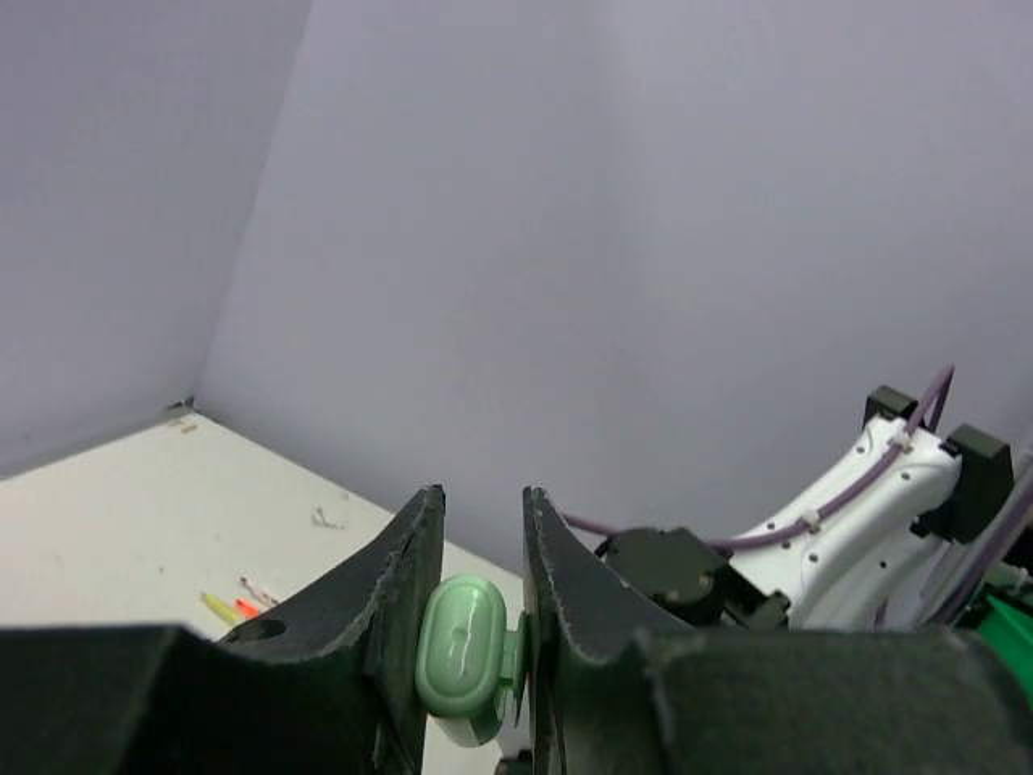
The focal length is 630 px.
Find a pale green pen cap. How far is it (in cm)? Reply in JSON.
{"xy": [472, 662], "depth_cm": 10.2}
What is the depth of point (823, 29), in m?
0.683
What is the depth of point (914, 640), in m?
0.035
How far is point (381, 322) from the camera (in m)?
0.864
